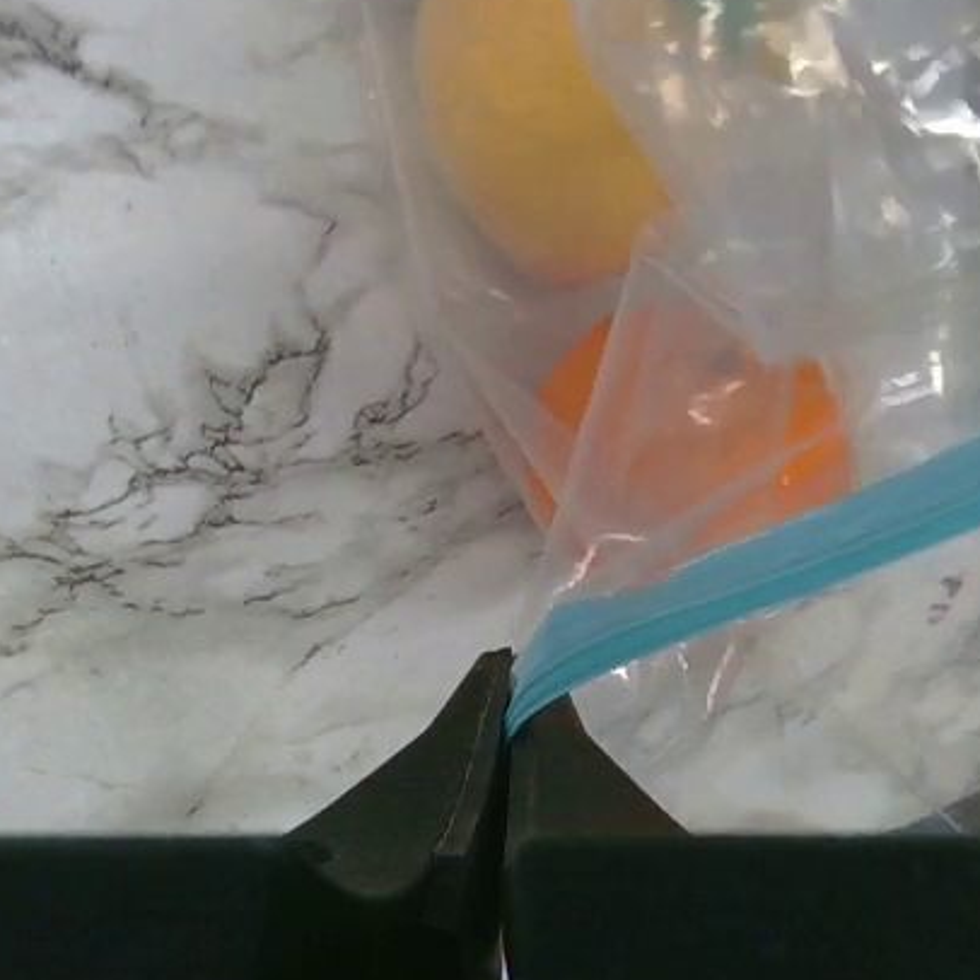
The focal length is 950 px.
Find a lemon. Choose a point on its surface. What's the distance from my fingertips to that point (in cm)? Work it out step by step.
Where the fingertips would meet: pixel (517, 674), depth ≈ 14.9 cm
Lemon: pixel (539, 158), depth ≈ 22.9 cm
Forward = object depth − fingertip depth = 22.9 − 14.9 = 8.0 cm
Right of the fingertips ≈ 0.2 cm
Down from the fingertips ≈ -11.5 cm
Total distance = √(forward² + right² + down²) = √(8.0² + 0.2² + (-11.5)²) = 14.0 cm
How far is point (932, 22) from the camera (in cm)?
26.9
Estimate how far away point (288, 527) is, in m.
0.244
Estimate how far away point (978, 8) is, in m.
0.272
